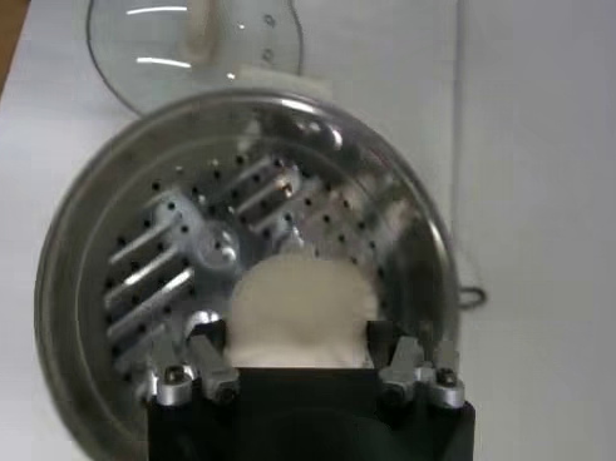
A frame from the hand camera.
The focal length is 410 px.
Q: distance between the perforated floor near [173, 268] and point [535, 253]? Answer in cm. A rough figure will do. It's about 51 centimeters.
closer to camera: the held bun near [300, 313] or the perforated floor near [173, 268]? That's the held bun.
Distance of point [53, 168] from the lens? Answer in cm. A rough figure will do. It's 46 centimeters away.
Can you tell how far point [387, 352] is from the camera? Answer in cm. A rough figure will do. Approximately 20 centimeters.
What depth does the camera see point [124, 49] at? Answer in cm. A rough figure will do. About 51 centimeters from the camera.
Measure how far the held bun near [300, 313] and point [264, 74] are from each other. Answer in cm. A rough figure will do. It comes to 21 centimeters.
